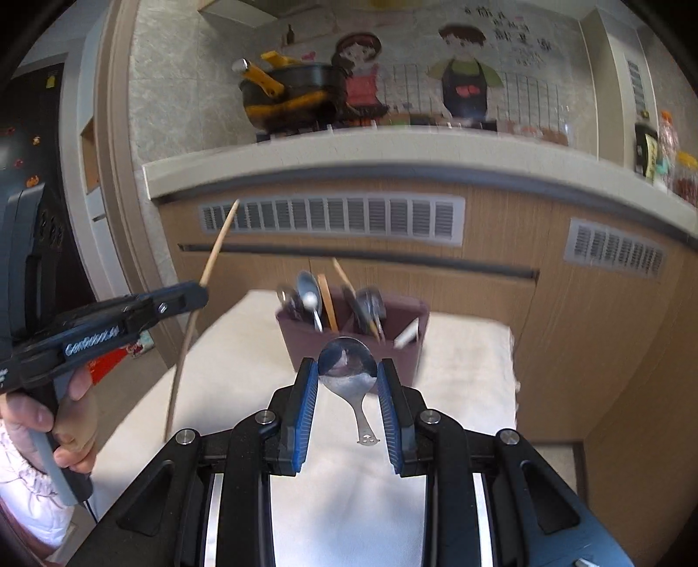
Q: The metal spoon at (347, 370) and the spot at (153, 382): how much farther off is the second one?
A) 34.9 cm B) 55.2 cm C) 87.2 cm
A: C) 87.2 cm
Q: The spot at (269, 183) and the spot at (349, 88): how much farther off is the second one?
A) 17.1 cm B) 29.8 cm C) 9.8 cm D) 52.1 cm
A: B) 29.8 cm
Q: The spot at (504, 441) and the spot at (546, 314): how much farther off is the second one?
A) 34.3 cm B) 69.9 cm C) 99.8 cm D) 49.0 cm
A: A) 34.3 cm
